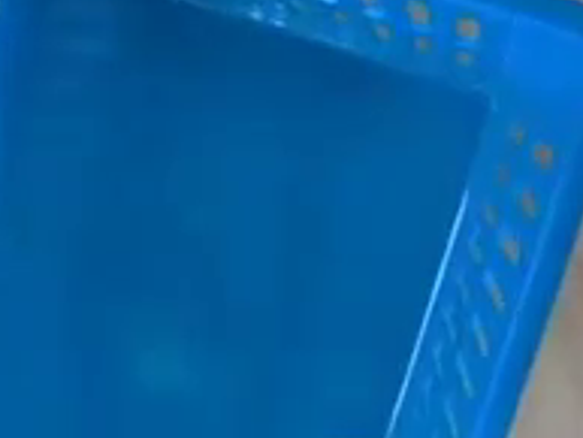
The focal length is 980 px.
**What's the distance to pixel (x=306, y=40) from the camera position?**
180 millimetres

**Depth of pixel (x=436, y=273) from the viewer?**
182 millimetres

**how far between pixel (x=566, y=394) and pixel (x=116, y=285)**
89 millimetres

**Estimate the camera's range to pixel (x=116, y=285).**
195 millimetres

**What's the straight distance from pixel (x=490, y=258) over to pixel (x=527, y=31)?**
39 millimetres

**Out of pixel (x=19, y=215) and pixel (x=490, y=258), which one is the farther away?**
Pixel (x=19, y=215)

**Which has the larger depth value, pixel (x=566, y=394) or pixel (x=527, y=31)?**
Pixel (x=566, y=394)

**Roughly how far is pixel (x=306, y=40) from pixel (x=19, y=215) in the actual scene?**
64 millimetres

